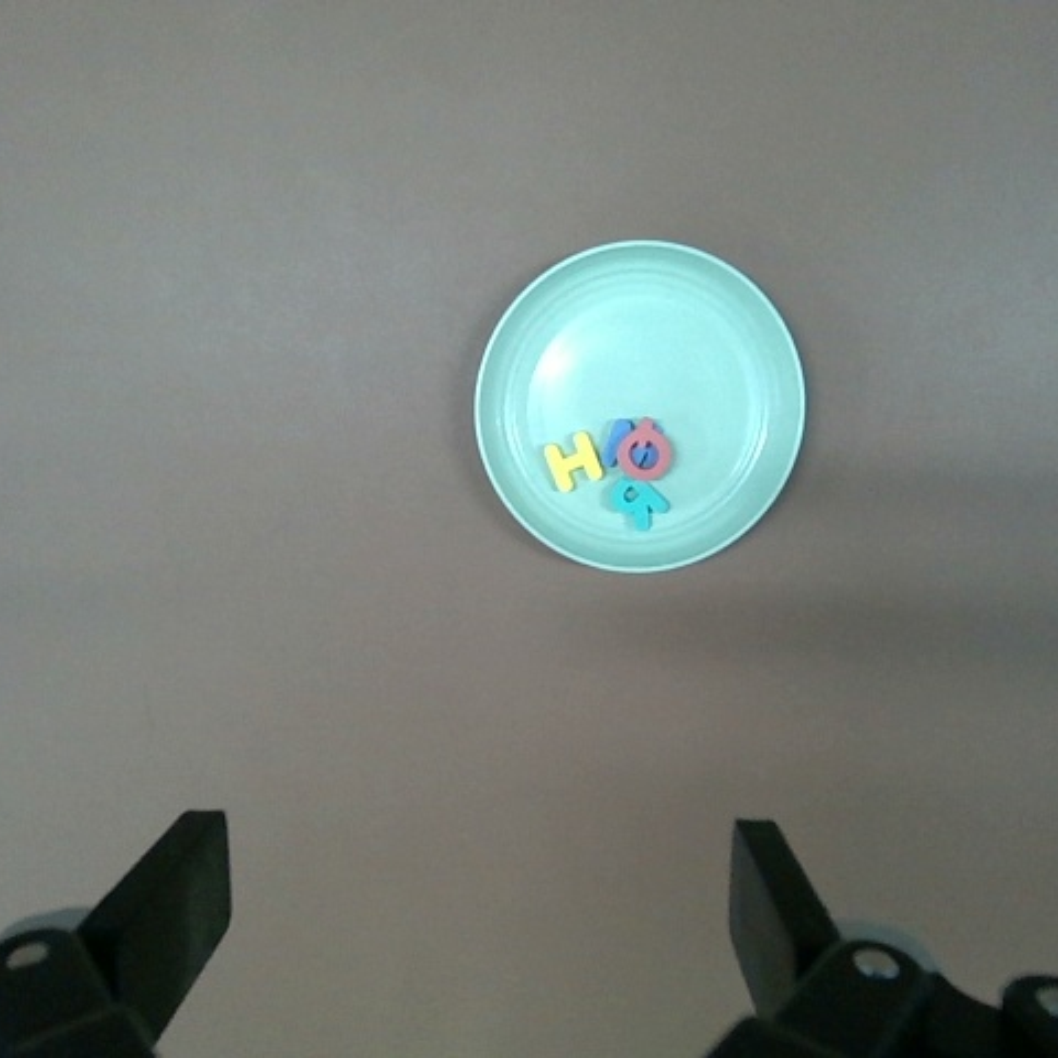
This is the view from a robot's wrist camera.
**Looking at the mint green plate near column 633, row 329, how wide is it? Round it.**
Around 20cm, I'd say.

**The mint green plate near column 633, row 329 is how far from the camera? Round it.**
Its depth is about 53cm.

